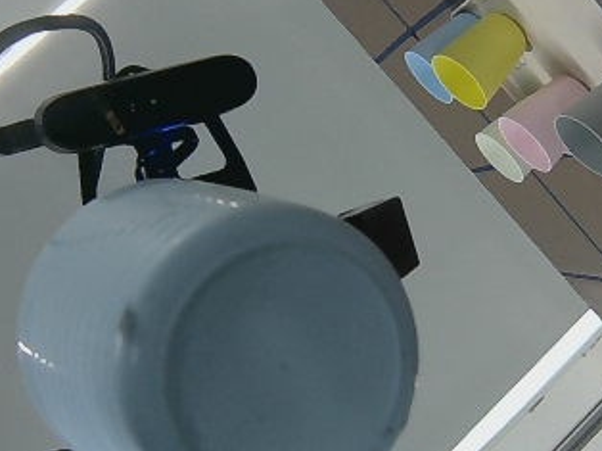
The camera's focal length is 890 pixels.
Q1. Work out which of the surface at (380,60) and the surface at (123,375) is closer to the camera.
A1. The surface at (123,375)

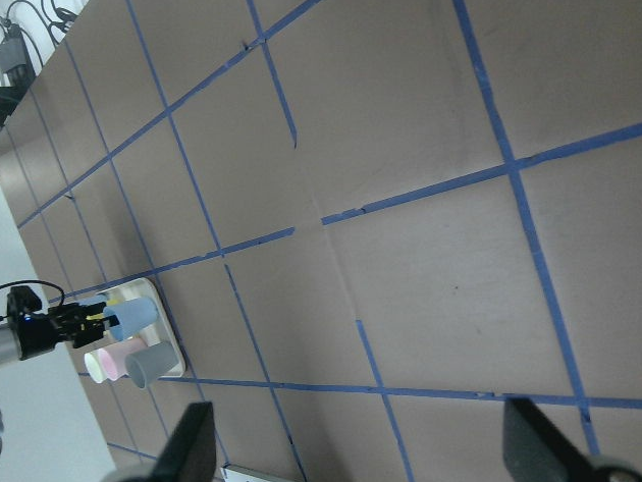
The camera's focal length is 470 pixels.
Q2. Work out which of the surface at (324,359) and the surface at (245,392) is closer to the camera.
A2. The surface at (324,359)

